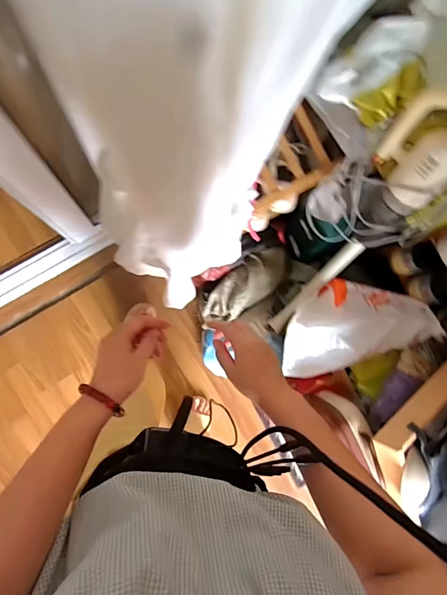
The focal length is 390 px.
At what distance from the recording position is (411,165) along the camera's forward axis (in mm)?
726

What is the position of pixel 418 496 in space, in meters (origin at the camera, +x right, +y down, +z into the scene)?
(0.420, 0.430, 0.829)

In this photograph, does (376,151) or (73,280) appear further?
(73,280)

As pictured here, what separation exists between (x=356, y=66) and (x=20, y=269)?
3.950ft

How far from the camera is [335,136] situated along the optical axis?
2.768 feet

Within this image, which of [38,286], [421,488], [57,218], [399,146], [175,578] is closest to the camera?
[175,578]

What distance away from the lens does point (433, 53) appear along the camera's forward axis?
81.2 centimetres

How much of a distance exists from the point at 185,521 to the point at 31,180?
27.95 inches

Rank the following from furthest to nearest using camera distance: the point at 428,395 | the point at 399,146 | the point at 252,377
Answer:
the point at 428,395
the point at 399,146
the point at 252,377

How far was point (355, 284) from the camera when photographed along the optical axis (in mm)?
1023

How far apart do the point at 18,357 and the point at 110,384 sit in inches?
42.87

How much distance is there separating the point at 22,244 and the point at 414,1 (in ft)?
4.198

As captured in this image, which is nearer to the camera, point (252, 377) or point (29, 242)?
point (252, 377)

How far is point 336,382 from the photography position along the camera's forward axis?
3.917 ft

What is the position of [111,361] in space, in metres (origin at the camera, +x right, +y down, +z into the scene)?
(-0.129, 0.073, 0.444)

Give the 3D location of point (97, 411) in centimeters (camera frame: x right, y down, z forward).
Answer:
(-13.7, 12.4, 41.7)

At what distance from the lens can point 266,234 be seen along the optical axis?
1.121 metres

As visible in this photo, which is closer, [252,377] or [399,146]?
[252,377]

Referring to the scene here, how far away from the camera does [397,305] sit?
1004mm

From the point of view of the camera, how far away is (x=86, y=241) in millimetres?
1351

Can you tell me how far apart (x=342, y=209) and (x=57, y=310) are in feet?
3.387

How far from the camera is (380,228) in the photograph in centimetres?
79.8

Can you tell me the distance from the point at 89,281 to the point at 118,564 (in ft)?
4.029
